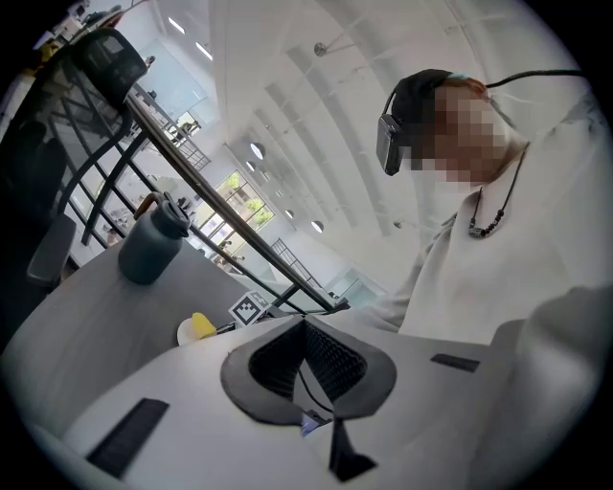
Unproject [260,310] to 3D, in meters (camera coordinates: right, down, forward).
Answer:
(-0.110, 0.157, 0.320)

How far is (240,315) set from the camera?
1.011 feet

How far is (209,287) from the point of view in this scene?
509 mm

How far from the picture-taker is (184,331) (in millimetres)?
273

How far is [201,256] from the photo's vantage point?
2.001ft

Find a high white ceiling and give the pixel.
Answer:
[316, 115]

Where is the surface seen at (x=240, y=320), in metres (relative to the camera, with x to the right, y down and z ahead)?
(-0.154, 0.178, 0.304)

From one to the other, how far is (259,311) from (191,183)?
27.07 inches

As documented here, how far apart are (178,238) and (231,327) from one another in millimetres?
256

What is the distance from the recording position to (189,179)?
0.552m

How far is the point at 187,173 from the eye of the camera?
1.760 ft

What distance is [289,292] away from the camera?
1091mm

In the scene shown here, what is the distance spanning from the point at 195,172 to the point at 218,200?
0.607 ft

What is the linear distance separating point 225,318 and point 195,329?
0.170 meters

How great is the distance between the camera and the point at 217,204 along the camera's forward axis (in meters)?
0.649
